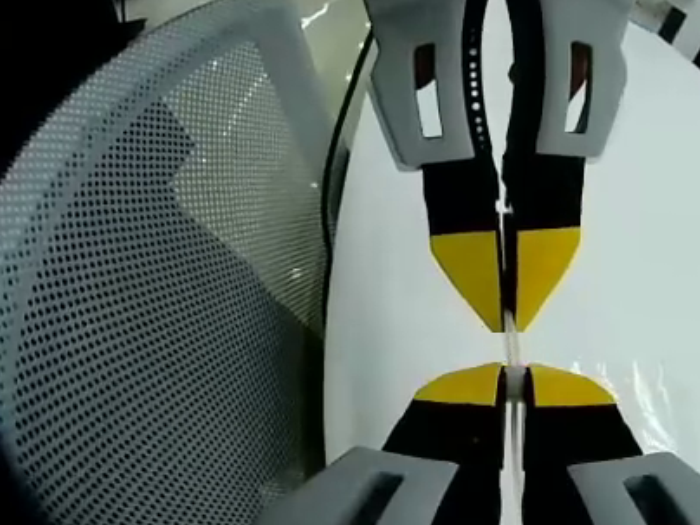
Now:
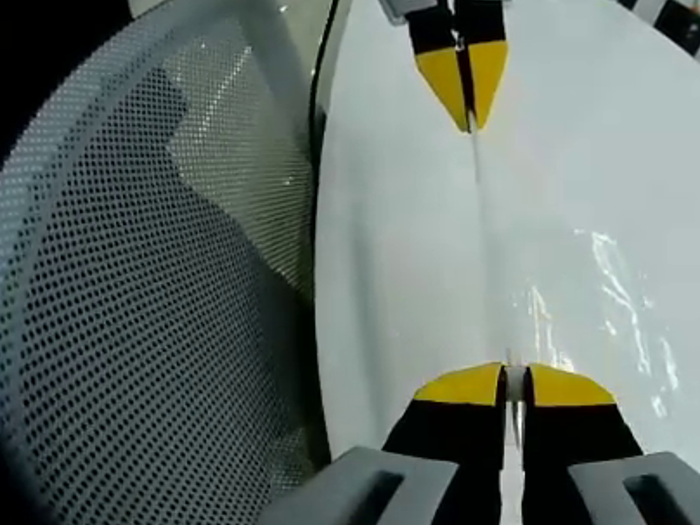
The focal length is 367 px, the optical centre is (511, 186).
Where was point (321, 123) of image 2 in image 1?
[343, 160]
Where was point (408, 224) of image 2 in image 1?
[426, 287]
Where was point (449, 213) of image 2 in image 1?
hidden
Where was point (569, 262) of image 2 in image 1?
[594, 338]
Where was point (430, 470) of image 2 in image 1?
on the gripper
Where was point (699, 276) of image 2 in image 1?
out of view
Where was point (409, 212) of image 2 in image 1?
[429, 273]
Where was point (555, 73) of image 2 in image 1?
hidden
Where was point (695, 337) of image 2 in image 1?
out of view
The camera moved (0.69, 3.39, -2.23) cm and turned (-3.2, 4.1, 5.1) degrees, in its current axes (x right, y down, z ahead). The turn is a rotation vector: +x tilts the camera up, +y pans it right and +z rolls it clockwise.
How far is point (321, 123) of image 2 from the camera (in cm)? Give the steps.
Same point in image 1: (343, 160)
Lens distortion: too large to triangulate
Depth by eye ≈ 31.5 cm
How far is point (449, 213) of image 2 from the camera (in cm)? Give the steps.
Same point in image 1: hidden, so can't triangulate
Depth by eye ≈ 28.3 cm
